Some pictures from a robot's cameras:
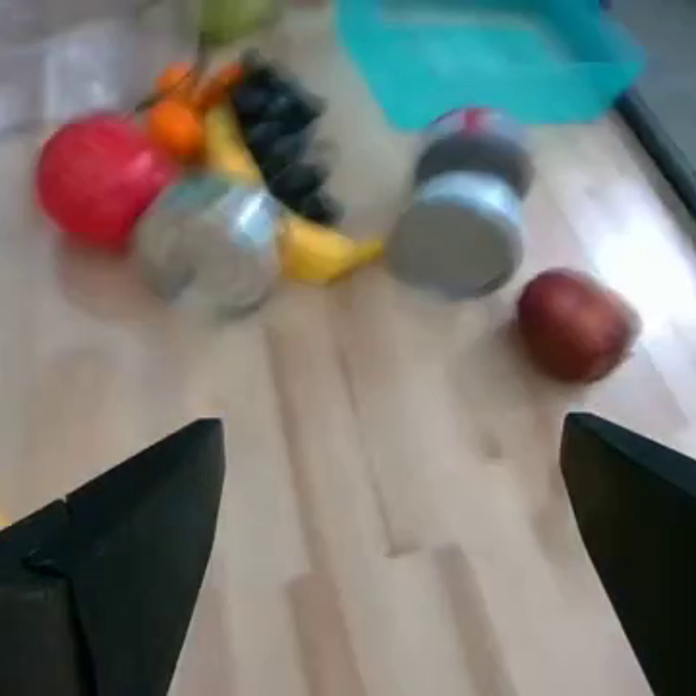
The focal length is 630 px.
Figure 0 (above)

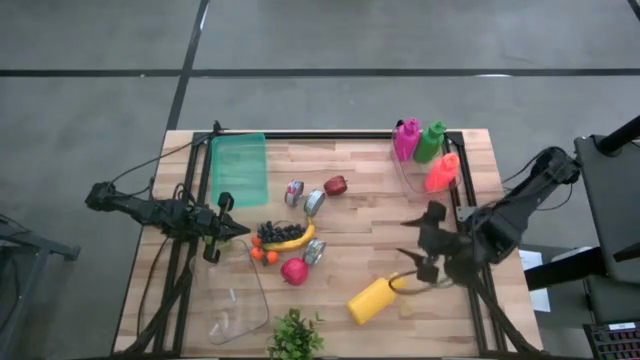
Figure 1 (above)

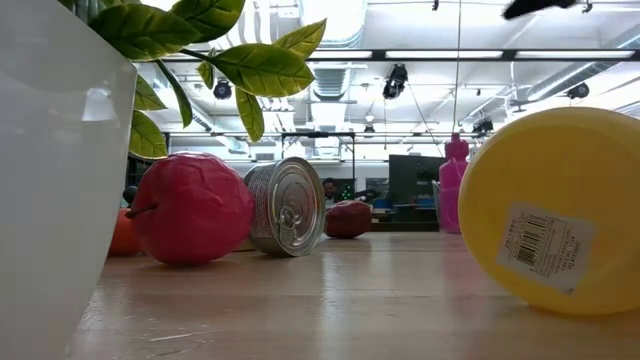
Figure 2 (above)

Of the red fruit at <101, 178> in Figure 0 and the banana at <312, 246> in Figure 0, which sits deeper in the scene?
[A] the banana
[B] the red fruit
[A]
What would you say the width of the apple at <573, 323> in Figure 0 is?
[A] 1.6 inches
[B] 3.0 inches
[B]
